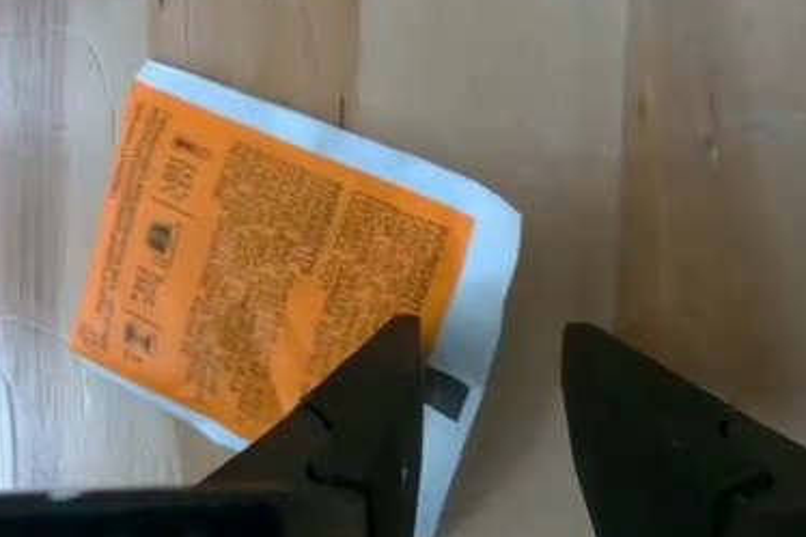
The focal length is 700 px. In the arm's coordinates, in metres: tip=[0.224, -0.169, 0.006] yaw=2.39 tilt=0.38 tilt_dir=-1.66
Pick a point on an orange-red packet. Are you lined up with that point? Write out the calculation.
Orange-red packet: at (289, 233)
Where the gripper would land: (504, 346)
Gap right in the image ≈ -0.037 m
Gap up in the image ≈ 0.018 m
Image right, in the arm's axes = (cos(yaw), sin(yaw)) = (cos(2.39), sin(2.39)) = (-0.731, 0.683)
Image up, in the arm's axes = (-sin(yaw), cos(yaw)) = (-0.683, -0.731)
Move = gap right × image right + gap up × image up = -0.037 × (-0.731, 0.683) + 0.018 × (-0.683, -0.731) = (0.015, -0.038) m
Target = tip + move = (0.224, -0.169) + (0.015, -0.038) = (0.239, -0.207) m
Length of the move = √(0.015² + (-0.038)²) = 0.041 m
Lined up (within 0.02 m)? 0.041 ≥ 0.02, so no
